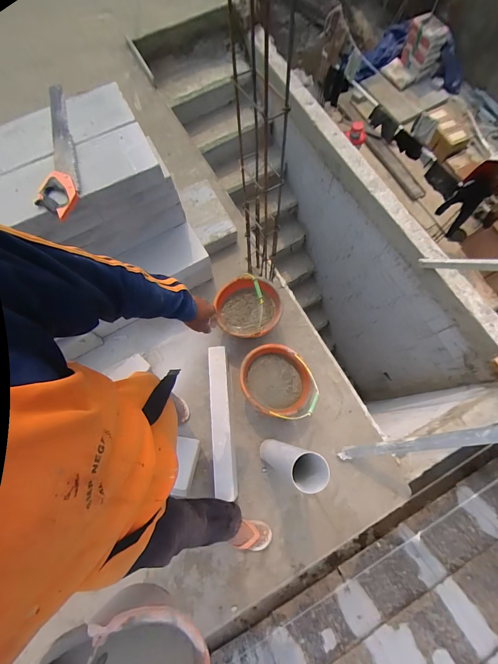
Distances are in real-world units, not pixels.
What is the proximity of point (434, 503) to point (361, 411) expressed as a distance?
975 millimetres

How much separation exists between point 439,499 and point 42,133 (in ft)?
8.40

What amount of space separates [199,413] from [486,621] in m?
1.63

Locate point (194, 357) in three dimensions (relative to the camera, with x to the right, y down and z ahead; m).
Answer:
(-0.260, 0.123, 1.470)

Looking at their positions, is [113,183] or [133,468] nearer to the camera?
[133,468]

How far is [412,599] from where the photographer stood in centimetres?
154.3

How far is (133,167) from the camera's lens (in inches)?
38.54

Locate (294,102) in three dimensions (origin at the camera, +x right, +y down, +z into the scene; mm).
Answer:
(298, -1512, 2040)

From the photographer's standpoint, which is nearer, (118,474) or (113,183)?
(118,474)

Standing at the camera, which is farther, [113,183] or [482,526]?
[482,526]

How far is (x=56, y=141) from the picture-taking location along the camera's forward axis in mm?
1043

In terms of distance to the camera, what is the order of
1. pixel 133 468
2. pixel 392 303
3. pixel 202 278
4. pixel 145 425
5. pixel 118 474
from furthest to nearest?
pixel 392 303
pixel 202 278
pixel 145 425
pixel 133 468
pixel 118 474

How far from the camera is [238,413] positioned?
4.579 ft

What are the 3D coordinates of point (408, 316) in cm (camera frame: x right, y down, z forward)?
(115.7, -10.9, 224.3)

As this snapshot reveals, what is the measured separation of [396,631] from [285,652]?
0.56m

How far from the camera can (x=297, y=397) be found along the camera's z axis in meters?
1.27

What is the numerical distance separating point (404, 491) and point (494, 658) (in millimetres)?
934

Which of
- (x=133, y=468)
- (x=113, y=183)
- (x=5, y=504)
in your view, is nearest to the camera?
(x=5, y=504)

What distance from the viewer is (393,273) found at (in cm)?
213.8

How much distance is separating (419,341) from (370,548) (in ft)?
4.52

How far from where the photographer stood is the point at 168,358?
4.825ft

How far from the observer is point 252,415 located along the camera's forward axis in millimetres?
1388

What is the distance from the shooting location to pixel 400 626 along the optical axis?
149.9 cm
